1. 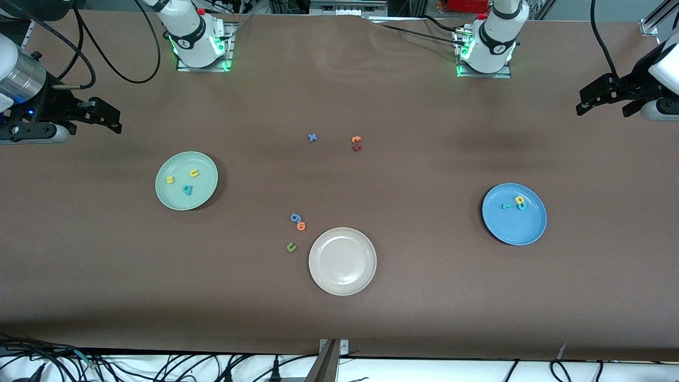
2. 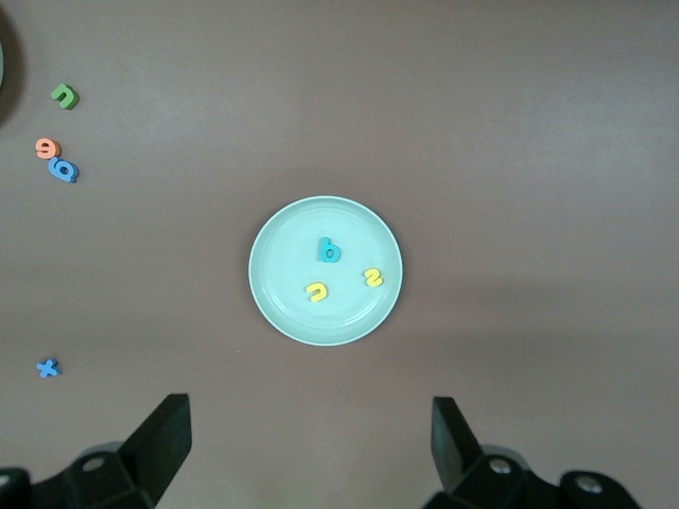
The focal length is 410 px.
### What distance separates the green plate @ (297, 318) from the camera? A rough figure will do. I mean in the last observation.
approx. 56 cm

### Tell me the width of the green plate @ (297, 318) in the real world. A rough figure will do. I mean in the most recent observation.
approx. 20 cm

